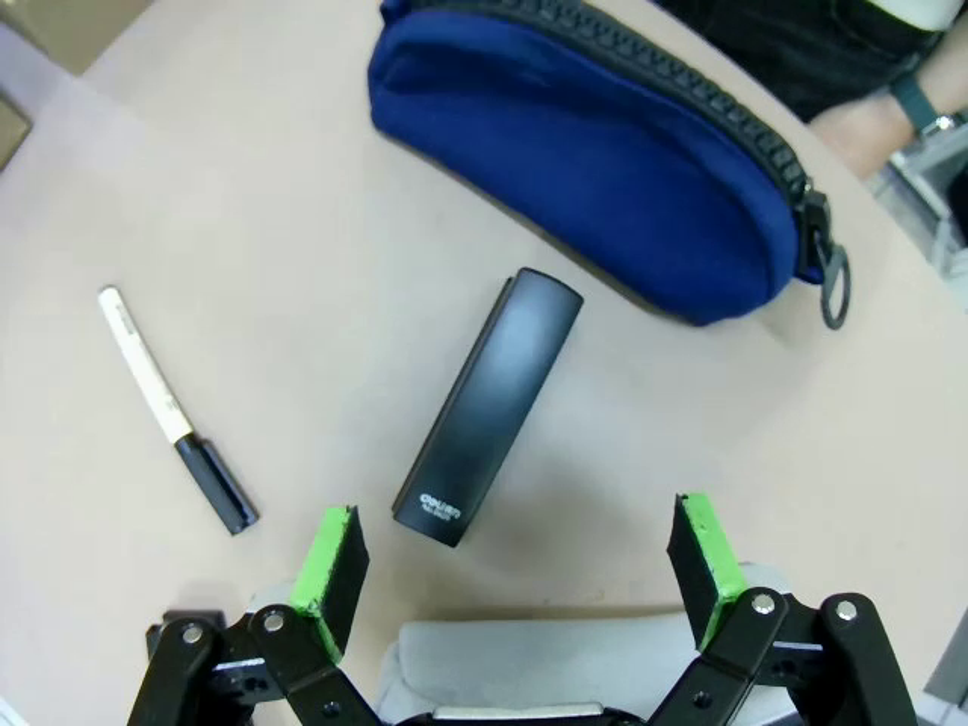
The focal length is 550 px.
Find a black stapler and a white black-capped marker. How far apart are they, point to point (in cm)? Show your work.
Black stapler: pixel (493, 406), depth: about 20.6 cm
White black-capped marker: pixel (174, 409), depth: about 22.6 cm
Offset across the image: about 14.6 cm
Depth offset = 22.6 - 20.6 = 2.0 cm
Straight-line distance = sqrt(offset across the image^2 + depth offset^2) = sqrt(14.6^2 + 2.0^2) = 14.7 cm
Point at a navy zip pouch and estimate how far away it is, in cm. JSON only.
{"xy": [590, 150], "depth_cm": 21.8}
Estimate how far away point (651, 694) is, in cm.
24.2
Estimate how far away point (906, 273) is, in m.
0.289
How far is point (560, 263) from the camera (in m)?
0.258
